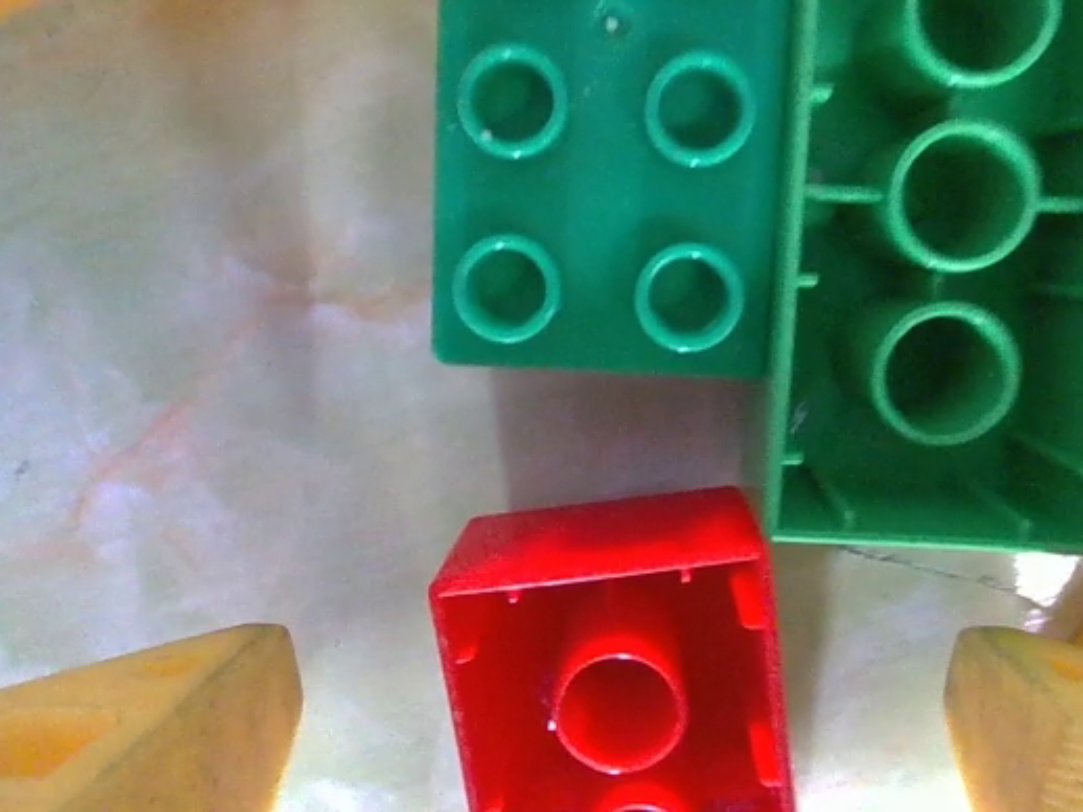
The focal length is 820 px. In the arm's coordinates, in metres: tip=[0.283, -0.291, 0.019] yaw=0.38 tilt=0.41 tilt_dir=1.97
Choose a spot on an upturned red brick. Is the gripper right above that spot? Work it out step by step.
Upturned red brick: pixel (621, 695)
Spot straight below the gripper: (619, 616)
Error right in the picture: about 0.000 m
Error up in the picture: about -0.004 m
Picture right, in the arm's axes = (cos(yaw), sin(yaw)) = (cos(0.38), sin(0.38)) = (0.929, 0.371)
Picture up, in the arm's axes = (-sin(yaw), cos(yaw)) = (-0.371, 0.929)
Move = error right * picture right + error up * picture up = 0.000 * (0.929, 0.371) + (-0.004) * (-0.371, 0.929) = (0.001, -0.004) m
Goal = tip + move = (0.283, -0.291) + (0.001, -0.004) = (0.284, -0.295) m
Length of the move = sqrt(0.001^2 + (-0.004)^2) = 0.004 m
Lined up (within 0.02 m)? 0.004 < 0.02, so yes
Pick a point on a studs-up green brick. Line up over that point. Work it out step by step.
Studs-up green brick: pixel (611, 109)
Spot straight below the gripper: (619, 616)
Error right in the picture: about -0.001 m
Error up in the picture: about 0.054 m
Picture right, in the arm's axes = (cos(yaw), sin(yaw)) = (cos(0.38), sin(0.38)) = (0.929, 0.371)
Picture up, in the arm's axes = (-sin(yaw), cos(yaw)) = (-0.371, 0.929)
Move = error right * picture right + error up * picture up = -0.001 * (0.929, 0.371) + 0.054 * (-0.371, 0.929) = (-0.021, 0.050) m
Goal = tip + move = (0.283, -0.291) + (-0.021, 0.050) = (0.262, -0.241) m
Length of the move = sqrt((-0.021)^2 + 0.050^2) = 0.054 m
Lined up to begin with (within 0.02 m)? 0.054 >= 0.02, so no
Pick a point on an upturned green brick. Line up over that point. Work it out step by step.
Upturned green brick: pixel (966, 214)
Spot straight below the gripper: (619, 616)
Error right in the picture: about 0.033 m
Error up in the picture: about 0.045 m
Picture right, in the arm's axes = (cos(yaw), sin(yaw)) = (cos(0.38), sin(0.38)) = (0.929, 0.371)
Picture up, in the arm's axes = (-sin(yaw), cos(yaw)) = (-0.371, 0.929)
Move = error right * picture right + error up * picture up = 0.033 * (0.929, 0.371) + 0.045 * (-0.371, 0.929) = (0.014, 0.054) m
Goal = tip + move = (0.283, -0.291) + (0.014, 0.054) = (0.297, -0.237) m
Length of the move = sqrt(0.014^2 + 0.054^2) = 0.056 m
Lined up to begin with (within 0.02 m)? 0.056 >= 0.02, so no
